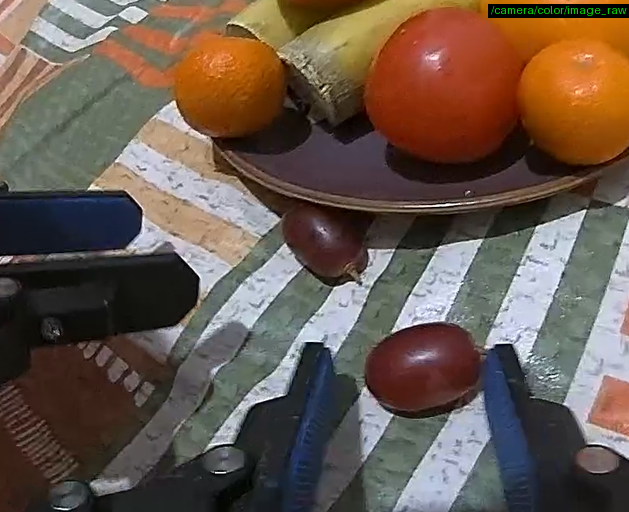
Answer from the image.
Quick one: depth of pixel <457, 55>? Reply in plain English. Somewhere near 128 mm.
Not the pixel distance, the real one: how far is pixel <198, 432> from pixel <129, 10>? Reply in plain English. Roughly 280 mm.
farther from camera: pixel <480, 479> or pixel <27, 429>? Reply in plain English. I'd go with pixel <27, 429>.
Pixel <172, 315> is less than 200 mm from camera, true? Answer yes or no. yes
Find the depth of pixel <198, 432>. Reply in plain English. Close to 134 mm.
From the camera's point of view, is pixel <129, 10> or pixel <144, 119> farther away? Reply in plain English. It would be pixel <129, 10>.
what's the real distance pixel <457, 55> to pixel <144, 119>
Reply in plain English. Around 148 mm.
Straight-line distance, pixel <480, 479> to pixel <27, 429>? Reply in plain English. That's roughly 131 mm.
